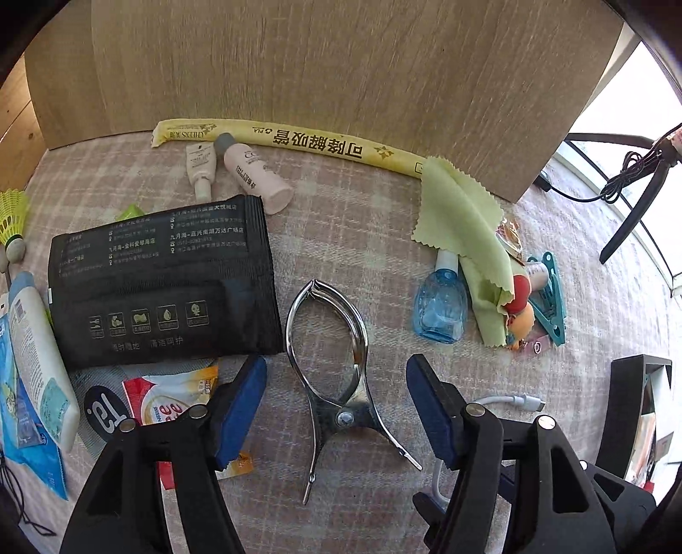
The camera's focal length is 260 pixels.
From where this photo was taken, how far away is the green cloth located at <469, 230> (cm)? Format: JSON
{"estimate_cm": 12.2}
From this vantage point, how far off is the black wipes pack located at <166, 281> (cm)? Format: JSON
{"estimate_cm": 9.8}
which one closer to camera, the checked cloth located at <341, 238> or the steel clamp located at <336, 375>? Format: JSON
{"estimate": "steel clamp"}
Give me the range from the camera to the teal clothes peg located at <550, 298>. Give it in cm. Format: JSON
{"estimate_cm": 13.9}
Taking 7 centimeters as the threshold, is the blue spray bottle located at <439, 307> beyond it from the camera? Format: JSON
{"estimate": true}
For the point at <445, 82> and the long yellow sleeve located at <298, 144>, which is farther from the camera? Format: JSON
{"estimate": "long yellow sleeve located at <298, 144>"}
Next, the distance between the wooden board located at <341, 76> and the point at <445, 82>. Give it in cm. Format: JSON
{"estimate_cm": 6.2}
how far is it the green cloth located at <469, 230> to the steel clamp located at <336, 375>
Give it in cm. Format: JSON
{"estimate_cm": 10.0}
